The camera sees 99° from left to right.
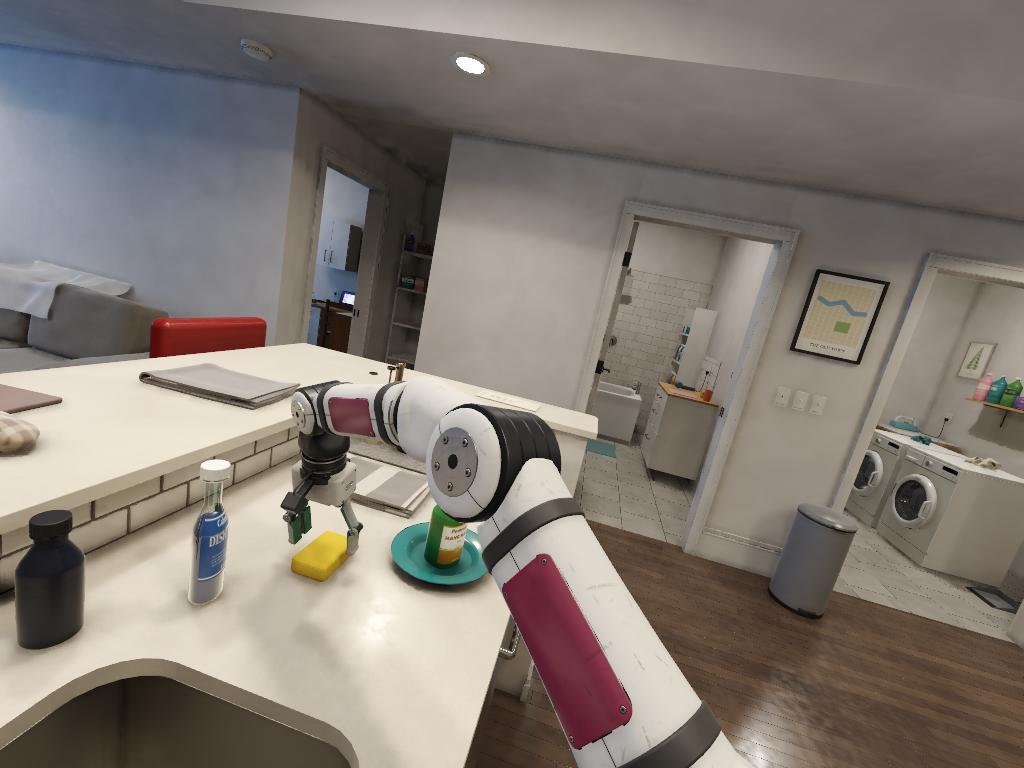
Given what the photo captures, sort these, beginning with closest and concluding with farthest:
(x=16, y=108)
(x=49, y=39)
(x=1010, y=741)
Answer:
(x=1010, y=741)
(x=49, y=39)
(x=16, y=108)

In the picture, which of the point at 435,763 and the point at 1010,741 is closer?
the point at 435,763

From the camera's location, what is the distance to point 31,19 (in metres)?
2.443

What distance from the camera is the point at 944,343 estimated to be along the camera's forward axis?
4893 mm

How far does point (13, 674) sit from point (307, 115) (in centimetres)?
306.2

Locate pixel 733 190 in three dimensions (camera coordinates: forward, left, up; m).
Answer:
(2.543, -1.281, 1.119)

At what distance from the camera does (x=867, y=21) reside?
4.704 feet

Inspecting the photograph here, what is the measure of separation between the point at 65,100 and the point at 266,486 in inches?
149.43

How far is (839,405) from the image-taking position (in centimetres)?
261.0

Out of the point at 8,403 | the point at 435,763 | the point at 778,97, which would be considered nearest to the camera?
the point at 435,763

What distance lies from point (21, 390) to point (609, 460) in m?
4.160

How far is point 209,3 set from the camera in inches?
73.43

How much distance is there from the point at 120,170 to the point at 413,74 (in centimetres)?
228.8

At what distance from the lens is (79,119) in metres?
2.931

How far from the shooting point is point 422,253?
422.5cm

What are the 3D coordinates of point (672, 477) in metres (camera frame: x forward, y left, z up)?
(4.333, -1.582, -0.922)

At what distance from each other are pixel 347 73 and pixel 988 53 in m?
2.570

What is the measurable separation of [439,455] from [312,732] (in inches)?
15.44

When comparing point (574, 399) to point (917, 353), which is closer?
point (574, 399)

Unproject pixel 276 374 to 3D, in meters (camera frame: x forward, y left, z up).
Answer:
(1.287, 0.689, 0.028)

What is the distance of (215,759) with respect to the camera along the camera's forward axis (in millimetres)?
538

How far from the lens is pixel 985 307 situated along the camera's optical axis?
181.84 inches

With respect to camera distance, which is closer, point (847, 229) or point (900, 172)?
point (900, 172)
